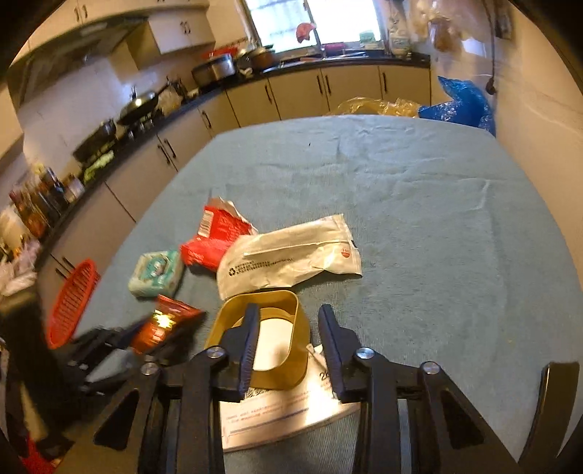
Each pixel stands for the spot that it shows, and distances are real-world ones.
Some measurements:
> Say how far point (342, 304) is from point (146, 158). No need to be exact. Reply in plain English.
Roughly 115 cm in a straight line.
> Say how far point (121, 353) is from point (447, 120). No need to be exact. Reply in plain English.
Roughly 87 cm in a straight line.
> Say how far point (165, 100) is from point (328, 126). No need to be exact. Reply in plain English.
Roughly 153 cm in a straight line.
> Assess if point (221, 359) is at a larger distance from the camera than point (165, 100).
no
> Identify the one closer to the camera: point (121, 353) or point (328, 126). Reply in plain English.
point (121, 353)
> Compute the depth of point (146, 158) in camera coordinates. No need to be exact. Reply in plain English.
Close to 88 cm.
> Compute the depth of point (447, 120) in camera coordinates. No need to be exact. Reply in plain English.
About 44 cm from the camera.
